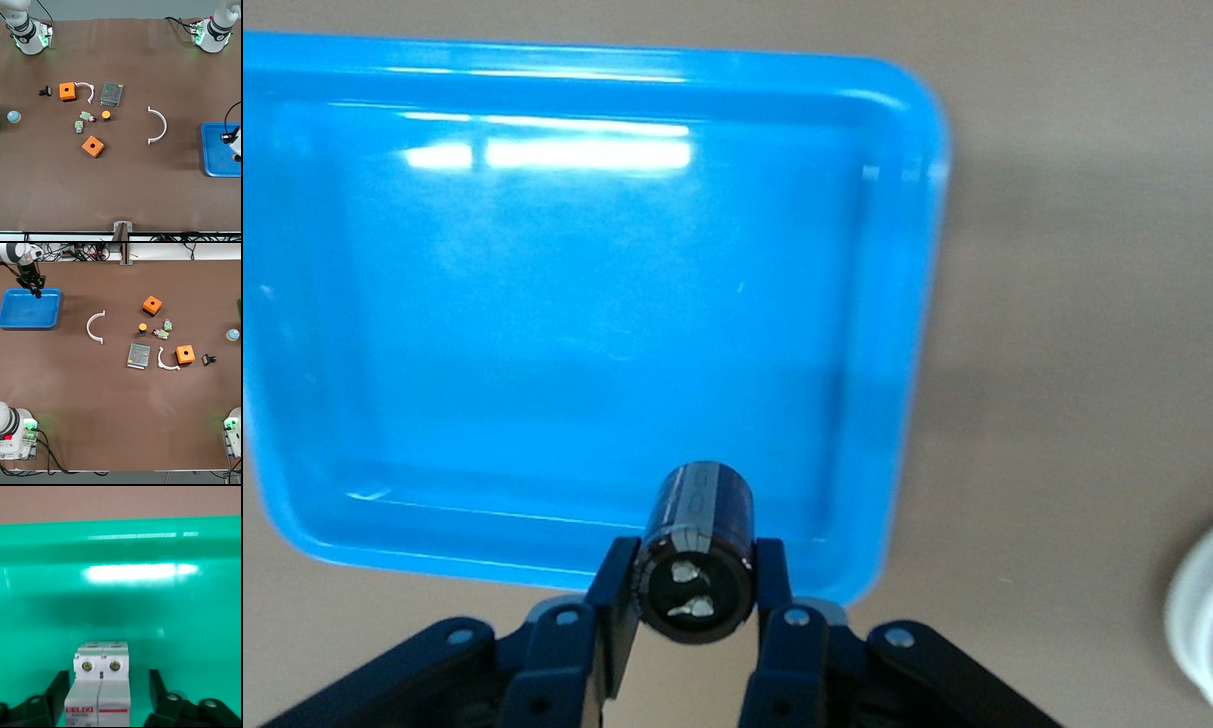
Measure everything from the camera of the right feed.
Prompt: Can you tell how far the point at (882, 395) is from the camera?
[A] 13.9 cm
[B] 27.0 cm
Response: B

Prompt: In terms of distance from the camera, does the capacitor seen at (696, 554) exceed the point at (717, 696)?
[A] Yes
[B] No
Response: B

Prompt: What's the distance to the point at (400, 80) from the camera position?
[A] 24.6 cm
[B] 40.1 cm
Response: A

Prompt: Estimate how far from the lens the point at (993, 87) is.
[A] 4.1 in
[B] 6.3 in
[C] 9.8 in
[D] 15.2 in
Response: C

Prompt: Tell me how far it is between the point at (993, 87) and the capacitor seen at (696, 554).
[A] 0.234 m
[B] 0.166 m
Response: A

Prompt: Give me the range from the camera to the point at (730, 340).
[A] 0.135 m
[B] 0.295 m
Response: B

